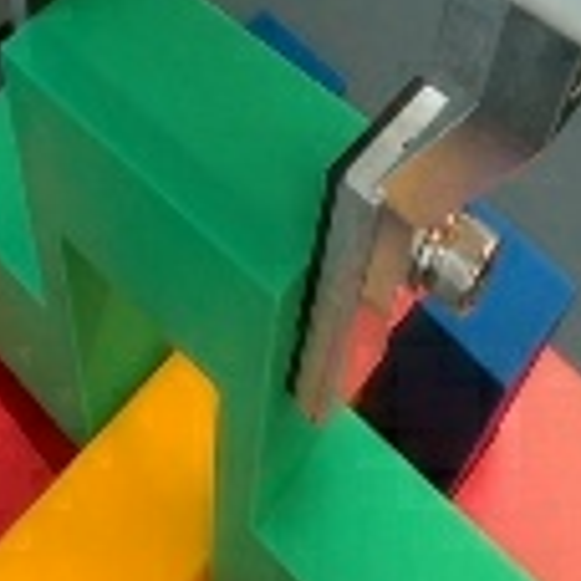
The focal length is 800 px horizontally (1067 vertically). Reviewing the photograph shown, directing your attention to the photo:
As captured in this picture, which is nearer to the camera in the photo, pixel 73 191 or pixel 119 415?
pixel 73 191

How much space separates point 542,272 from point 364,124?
0.266ft

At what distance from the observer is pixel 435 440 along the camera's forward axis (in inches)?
8.27

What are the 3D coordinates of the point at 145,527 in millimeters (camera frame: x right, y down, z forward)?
(-34, 42, 184)

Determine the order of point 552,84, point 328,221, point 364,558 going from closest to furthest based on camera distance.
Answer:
point 552,84, point 328,221, point 364,558

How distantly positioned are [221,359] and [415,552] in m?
0.055

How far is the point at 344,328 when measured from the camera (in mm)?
123

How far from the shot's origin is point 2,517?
20.8cm

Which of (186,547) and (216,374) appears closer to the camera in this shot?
(216,374)

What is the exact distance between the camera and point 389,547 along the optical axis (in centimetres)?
16.5

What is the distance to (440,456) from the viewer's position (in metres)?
0.211

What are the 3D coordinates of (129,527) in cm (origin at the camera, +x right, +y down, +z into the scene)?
(-3.7, 4.2, 18.3)

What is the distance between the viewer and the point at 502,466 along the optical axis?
0.241 m

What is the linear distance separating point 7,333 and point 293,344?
0.111 m

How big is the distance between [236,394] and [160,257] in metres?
0.022

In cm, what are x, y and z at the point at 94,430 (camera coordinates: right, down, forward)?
(-5.1, 2.7, 20.3)

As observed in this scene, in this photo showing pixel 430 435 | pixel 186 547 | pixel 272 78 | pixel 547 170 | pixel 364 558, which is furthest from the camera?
pixel 547 170

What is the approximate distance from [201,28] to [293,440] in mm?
60

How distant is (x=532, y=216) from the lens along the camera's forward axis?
0.362 m

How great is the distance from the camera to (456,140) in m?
0.104

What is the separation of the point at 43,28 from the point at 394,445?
12.7 cm

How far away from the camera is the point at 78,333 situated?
180 mm
